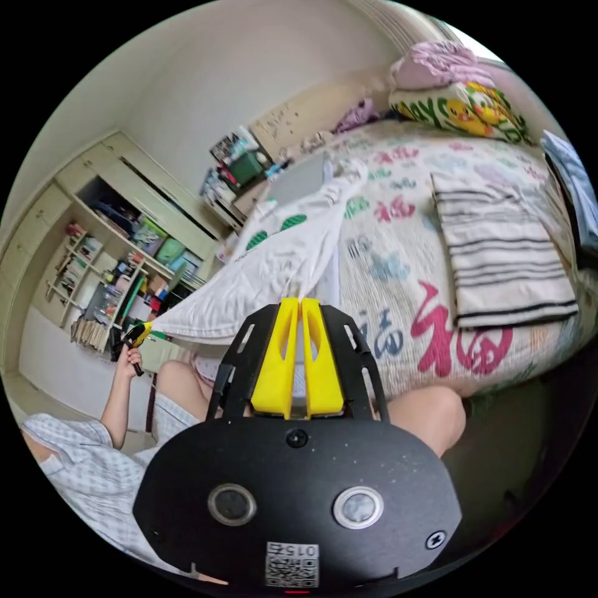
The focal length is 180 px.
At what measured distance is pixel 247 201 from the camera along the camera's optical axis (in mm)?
1736

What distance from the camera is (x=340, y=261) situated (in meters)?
0.393

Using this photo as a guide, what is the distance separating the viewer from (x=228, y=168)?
5.078 ft

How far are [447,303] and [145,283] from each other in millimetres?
2787

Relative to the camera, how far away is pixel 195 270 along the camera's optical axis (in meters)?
2.318

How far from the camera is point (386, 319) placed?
0.909ft

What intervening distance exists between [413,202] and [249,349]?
1.679 ft

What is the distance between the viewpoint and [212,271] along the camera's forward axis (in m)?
2.295

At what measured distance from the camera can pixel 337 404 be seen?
0.196ft

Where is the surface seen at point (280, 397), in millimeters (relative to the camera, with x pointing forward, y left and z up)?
(63, 8, -36)

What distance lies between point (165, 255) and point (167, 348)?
119.4 centimetres

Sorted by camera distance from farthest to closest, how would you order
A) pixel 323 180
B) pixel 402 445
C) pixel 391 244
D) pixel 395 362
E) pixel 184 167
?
pixel 184 167, pixel 323 180, pixel 391 244, pixel 395 362, pixel 402 445

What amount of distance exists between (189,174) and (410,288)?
3.054 meters

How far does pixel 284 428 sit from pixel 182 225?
2.867 metres

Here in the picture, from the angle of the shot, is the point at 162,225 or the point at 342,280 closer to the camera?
the point at 342,280

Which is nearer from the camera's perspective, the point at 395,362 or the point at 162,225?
the point at 395,362

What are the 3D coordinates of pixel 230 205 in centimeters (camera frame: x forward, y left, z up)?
(182.5, 85.5, 120.0)

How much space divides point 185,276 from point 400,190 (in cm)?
249.3

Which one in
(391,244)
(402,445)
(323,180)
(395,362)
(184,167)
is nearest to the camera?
(402,445)

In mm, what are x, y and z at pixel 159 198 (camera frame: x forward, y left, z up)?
(1719, 2004, 1511)

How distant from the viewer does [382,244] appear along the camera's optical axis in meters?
0.356

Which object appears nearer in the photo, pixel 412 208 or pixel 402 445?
pixel 402 445

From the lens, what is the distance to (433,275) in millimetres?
261
